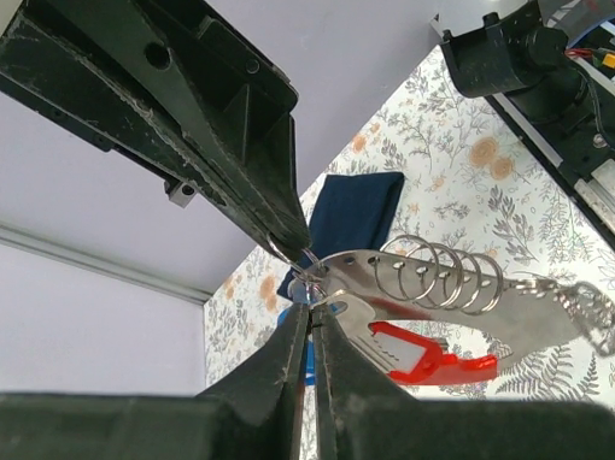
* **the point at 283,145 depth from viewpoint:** 0.199 meters
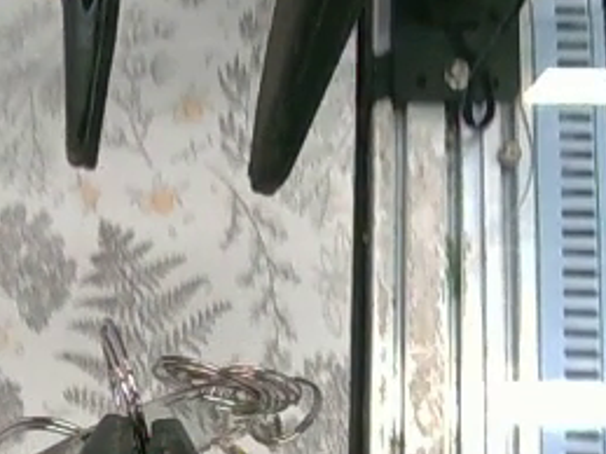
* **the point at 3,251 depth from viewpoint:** 0.509 meters
